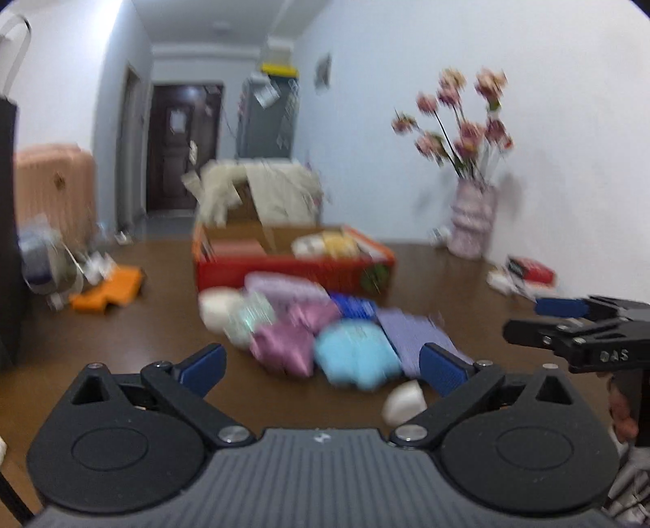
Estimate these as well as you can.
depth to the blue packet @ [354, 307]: 41.3 cm
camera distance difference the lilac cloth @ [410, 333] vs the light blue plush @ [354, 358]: 5.6 cm
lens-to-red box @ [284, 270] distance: 44.4 cm
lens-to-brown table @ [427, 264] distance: 74.3 cm
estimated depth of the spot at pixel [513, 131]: 71.9 cm
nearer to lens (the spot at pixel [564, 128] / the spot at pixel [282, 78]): The spot at pixel [564, 128]
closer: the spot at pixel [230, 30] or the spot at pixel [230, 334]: The spot at pixel [230, 334]
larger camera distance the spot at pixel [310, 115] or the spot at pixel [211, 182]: The spot at pixel [310, 115]
